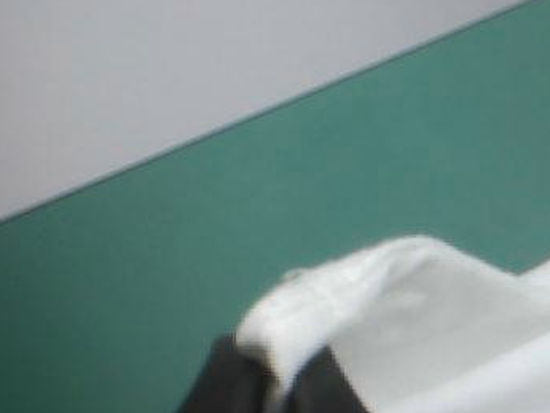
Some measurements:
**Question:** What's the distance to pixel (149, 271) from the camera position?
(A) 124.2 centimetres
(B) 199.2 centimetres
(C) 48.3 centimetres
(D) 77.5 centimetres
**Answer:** C

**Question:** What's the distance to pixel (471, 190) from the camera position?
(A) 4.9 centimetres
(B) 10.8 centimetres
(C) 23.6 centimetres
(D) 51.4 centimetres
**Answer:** D

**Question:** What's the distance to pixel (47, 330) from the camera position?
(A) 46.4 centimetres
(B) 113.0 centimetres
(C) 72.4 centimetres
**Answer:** A

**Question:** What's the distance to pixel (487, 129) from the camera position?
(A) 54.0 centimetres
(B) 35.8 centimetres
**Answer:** A

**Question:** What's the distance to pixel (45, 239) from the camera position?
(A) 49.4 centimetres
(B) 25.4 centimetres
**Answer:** A

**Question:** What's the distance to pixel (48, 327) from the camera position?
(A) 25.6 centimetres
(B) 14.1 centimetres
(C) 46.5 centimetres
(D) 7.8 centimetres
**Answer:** C

